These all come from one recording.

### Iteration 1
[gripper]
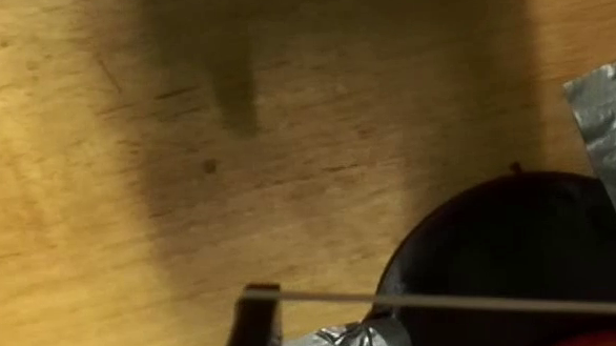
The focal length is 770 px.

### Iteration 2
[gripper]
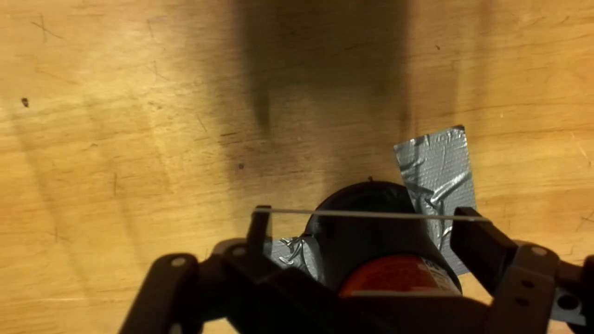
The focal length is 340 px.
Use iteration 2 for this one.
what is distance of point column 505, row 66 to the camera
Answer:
21.8 cm
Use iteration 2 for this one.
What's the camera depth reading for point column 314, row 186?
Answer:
24.6 cm
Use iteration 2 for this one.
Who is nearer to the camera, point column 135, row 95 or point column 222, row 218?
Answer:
point column 135, row 95
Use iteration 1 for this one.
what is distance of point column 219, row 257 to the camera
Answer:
24.0 cm
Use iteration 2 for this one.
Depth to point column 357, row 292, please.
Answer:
17.8 cm
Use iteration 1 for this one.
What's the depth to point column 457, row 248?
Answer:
22.6 cm
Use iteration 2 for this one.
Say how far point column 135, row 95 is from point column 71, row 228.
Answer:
11.6 cm
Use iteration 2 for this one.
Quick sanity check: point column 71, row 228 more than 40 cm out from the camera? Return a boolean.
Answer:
false
